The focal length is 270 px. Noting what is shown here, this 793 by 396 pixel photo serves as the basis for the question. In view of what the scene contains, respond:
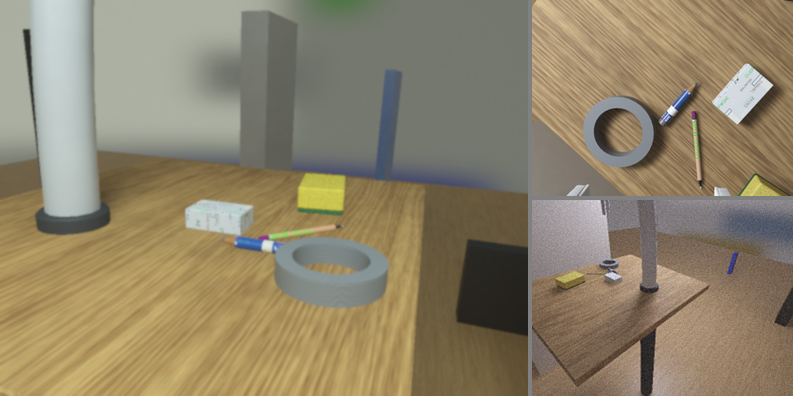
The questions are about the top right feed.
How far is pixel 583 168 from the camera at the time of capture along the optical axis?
0.92 m

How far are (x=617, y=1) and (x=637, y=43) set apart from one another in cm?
7.0

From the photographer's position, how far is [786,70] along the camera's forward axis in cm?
40.5

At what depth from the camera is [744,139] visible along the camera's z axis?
424mm

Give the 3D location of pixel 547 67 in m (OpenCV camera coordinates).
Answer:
(-0.183, -0.048, 0.445)

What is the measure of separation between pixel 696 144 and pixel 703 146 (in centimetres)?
1.5

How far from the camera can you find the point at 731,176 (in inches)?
17.06

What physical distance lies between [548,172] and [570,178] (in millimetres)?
73

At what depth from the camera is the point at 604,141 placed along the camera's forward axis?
1.475 feet

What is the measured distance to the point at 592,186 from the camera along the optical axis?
87.3cm

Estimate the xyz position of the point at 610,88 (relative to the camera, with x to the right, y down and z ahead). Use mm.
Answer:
(-82, -15, 438)

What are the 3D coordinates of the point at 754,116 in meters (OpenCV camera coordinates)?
(0.142, 0.029, 0.418)

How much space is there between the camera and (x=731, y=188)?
17.15 inches

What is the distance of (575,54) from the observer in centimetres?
43.7

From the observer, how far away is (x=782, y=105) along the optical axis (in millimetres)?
411

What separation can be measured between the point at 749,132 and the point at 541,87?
339 mm

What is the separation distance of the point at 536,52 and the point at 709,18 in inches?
10.88

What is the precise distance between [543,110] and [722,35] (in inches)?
12.17
